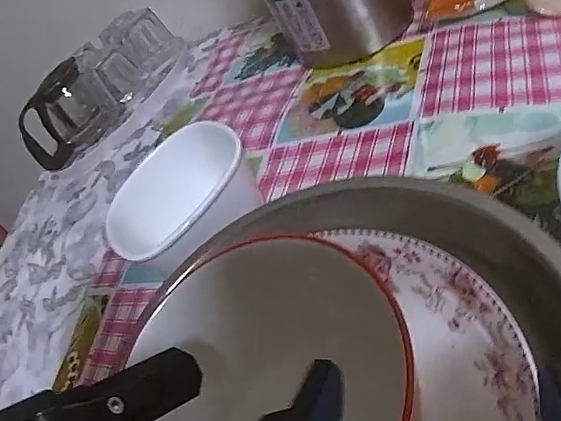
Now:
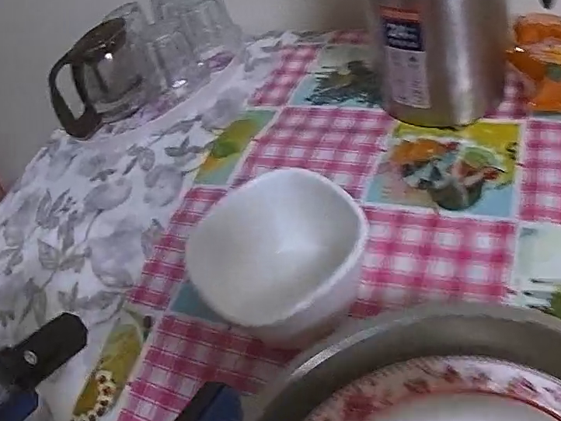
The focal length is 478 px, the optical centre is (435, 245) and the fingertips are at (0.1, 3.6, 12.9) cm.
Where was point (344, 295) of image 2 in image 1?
[229, 216]
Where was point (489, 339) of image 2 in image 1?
[339, 214]
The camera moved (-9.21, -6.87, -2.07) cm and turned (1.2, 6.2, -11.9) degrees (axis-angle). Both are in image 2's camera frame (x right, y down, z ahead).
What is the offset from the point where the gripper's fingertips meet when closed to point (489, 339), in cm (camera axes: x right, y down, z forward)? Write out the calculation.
Same point in image 1: (339, 214)
Lens distortion: small
With the camera's turn undone = (339, 214) rotated by (-1.2, -6.2, 11.9) degrees = (292, 198)
Shift in x = 292 − 489 = -197 px
Pixels from centre = 292 − 435 = -143 px
Depth = (focal length × move right − pixels from centre × move ahead) / shift = (478 × (-9.21) − (-143) × (-2.07)) / (-197) = (-4402.38 − 296.01) / (-197) = -4698.39 / (-197) = 23.8 cm
Right of the camera = (x − centre x) × depth / focal length = (489 − 435) × 23.8 / 478 = 2.7 cm
Down from the camera = (y − centre y) × depth / focal length = (339 − 245) × 23.8 / 478 = 4.7 cm
Offset = (right, down, depth) − fingertips = (2.7, 4.7, 23.8) − (0.1, 3.6, 12.9) = (2.6, 1.1, 10.9) cm
If I closed now, would that point be between the fingertips? no
